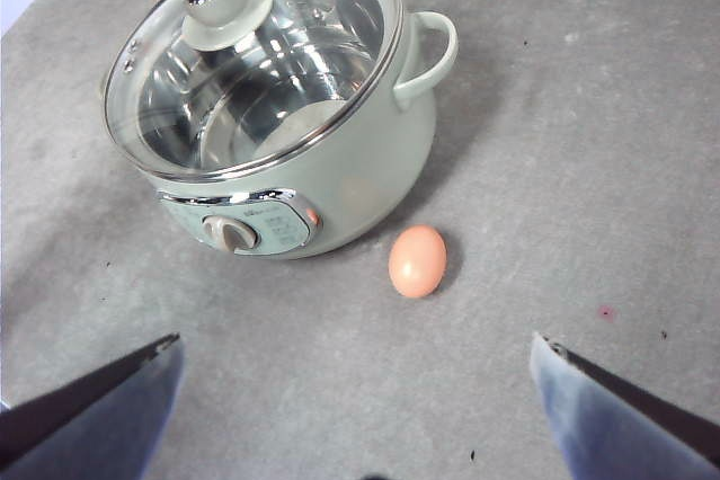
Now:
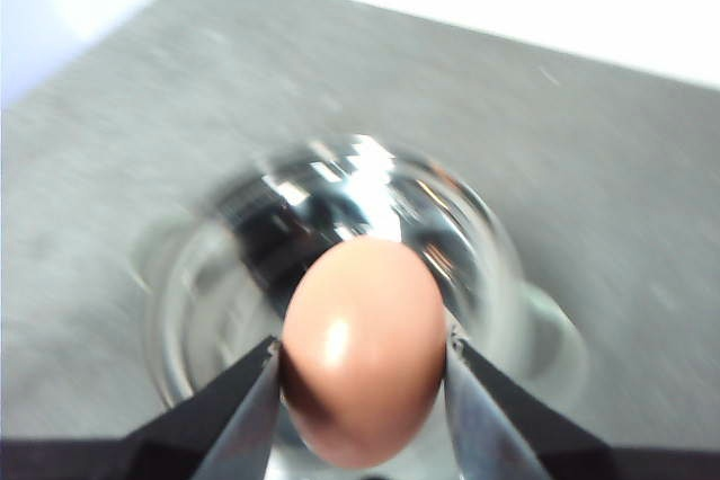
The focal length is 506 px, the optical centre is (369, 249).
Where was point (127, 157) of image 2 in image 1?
[96, 62]
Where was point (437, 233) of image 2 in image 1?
[341, 8]
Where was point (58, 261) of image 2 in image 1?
[54, 155]
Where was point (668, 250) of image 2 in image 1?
[570, 6]
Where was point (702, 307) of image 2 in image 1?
[601, 41]
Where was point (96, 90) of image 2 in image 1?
[60, 20]
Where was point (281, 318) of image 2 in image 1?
[238, 135]
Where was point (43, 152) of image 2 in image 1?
[25, 79]
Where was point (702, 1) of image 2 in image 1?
out of view
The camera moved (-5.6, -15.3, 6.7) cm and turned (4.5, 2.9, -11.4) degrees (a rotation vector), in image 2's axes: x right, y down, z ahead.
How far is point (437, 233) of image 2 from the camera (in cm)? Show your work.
Match in image 1: (341, 8)
Lens distortion: small
Corrected for the turn = (341, 8) rotated by (-4.5, -2.9, 11.4) degrees = (360, 51)
Parallax in y = 51 − 233 = -182 px
Pixels from centre = 51 − 249 = -198 px
Depth = (focal length × move down − pixels from centre × move ahead) / parallax = (506 × (-15.3) − (-198) × 6.7) / (-182) = (-7741.8 − (-1326.6)) / (-182) = -6415.2 / (-182) = 35.2 cm
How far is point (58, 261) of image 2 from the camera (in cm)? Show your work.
Match in image 1: (54, 155)
Lens distortion: small
Corrected for the turn = (54, 155) rotated by (-4.5, -2.9, 11.4) degrees = (45, 129)
Parallax in y = 129 − 261 = -132 px
Pixels from centre = 129 − 249 = -120 px
Depth = (focal length × move down − pixels from centre × move ahead) / parallax = (506 × (-15.3) − (-120) × 6.7) / (-132) = (-7741.8 − (-804)) / (-132) = -6937.8 / (-132) = 52.6 cm
